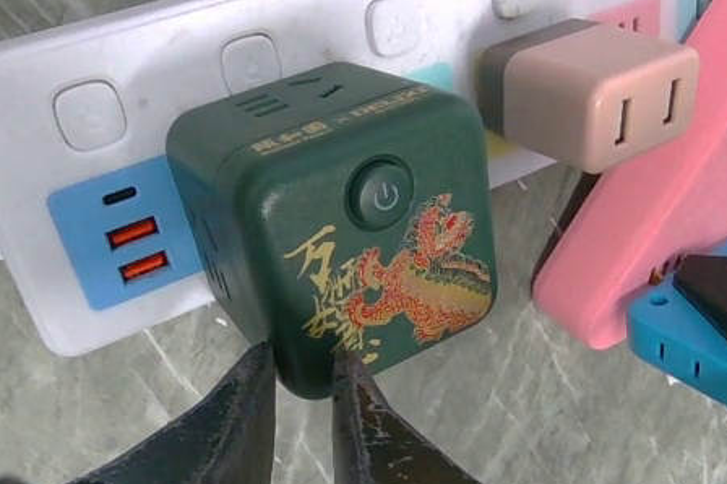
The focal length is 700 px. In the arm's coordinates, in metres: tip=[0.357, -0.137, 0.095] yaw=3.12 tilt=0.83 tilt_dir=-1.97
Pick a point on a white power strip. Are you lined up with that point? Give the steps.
White power strip: at (60, 101)
Where the gripper would land if it went straight down: (217, 298)
Gap right in the picture ≈ -0.046 m
Gap up in the picture ≈ 0.055 m
Picture right, in the arm's axes = (cos(yaw), sin(yaw)) = (cos(3.12), sin(3.12)) = (-1.000, 0.022)
Picture up, in the arm's axes = (-sin(yaw), cos(yaw)) = (-0.022, -1.000)
Move = gap right · picture right + gap up · picture up = -0.046 · (-1.000, 0.022) + 0.055 · (-0.022, -1.000) = (0.045, -0.056) m
New position = tip + move = (0.357, -0.137) + (0.045, -0.056) = (0.402, -0.193) m
Length of the move = √(0.045² + (-0.056)²) = 0.072 m
Lined up (within 0.02 m)? 0.072 ≥ 0.02, so no
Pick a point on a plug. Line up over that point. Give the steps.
Plug: at (586, 85)
Where the gripper would land if it went straight down: (217, 298)
Gap right in the picture ≈ 0.076 m
Gap up in the picture ≈ 0.062 m
Picture right, in the arm's axes = (cos(yaw), sin(yaw)) = (cos(3.12), sin(3.12)) = (-1.000, 0.022)
Picture up, in the arm's axes = (-sin(yaw), cos(yaw)) = (-0.022, -1.000)
Move = gap right · picture right + gap up · picture up = 0.076 · (-1.000, 0.022) + 0.062 · (-0.022, -1.000) = (-0.077, -0.060) m
New position = tip + move = (0.357, -0.137) + (-0.077, -0.060) = (0.280, -0.197) m
Length of the move = √((-0.077)² + (-0.060)²) = 0.098 m
Lined up before moving (within 0.02 m)? 0.098 ≥ 0.02, so no
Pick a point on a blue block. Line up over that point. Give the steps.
Blue block: at (677, 341)
Where the gripper would land if it went straight down: (217, 298)
Gap right in the picture ≈ 0.127 m
Gap up in the picture ≈ -0.009 m
Picture right, in the arm's axes = (cos(yaw), sin(yaw)) = (cos(3.12), sin(3.12)) = (-1.000, 0.022)
Picture up, in the arm's axes = (-sin(yaw), cos(yaw)) = (-0.022, -1.000)
Move = gap right · picture right + gap up · picture up = 0.127 · (-1.000, 0.022) + (-0.009) · (-0.022, -1.000) = (-0.127, 0.012) m
New position = tip + move = (0.357, -0.137) + (-0.127, 0.012) = (0.230, -0.125) m
Length of the move = √((-0.127)² + 0.012²) = 0.128 m
Lined up before moving (within 0.02 m)? 0.128 ≥ 0.02, so no
